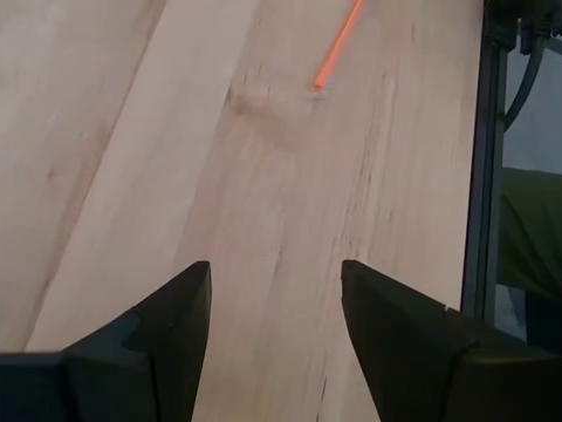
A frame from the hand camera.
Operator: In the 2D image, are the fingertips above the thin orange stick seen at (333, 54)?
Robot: no
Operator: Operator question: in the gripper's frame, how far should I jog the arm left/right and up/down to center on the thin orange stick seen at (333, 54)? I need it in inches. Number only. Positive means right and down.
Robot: (+1.6, -2.7)
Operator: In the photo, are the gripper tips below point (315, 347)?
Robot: no
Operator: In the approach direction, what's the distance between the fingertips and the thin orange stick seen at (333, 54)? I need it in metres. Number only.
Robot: 0.145
